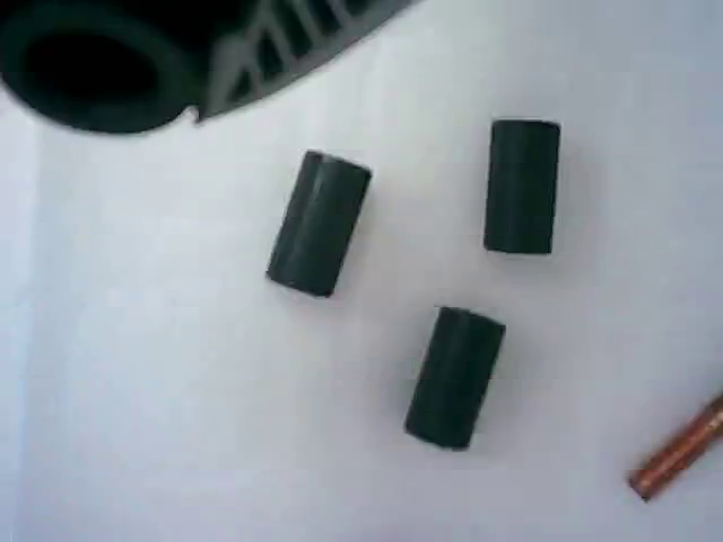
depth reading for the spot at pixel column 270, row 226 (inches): 11.7
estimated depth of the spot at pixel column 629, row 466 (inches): 11.3
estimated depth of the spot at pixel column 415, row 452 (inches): 11.2
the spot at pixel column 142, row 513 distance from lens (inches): 10.8
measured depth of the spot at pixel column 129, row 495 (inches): 10.9
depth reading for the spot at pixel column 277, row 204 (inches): 11.7
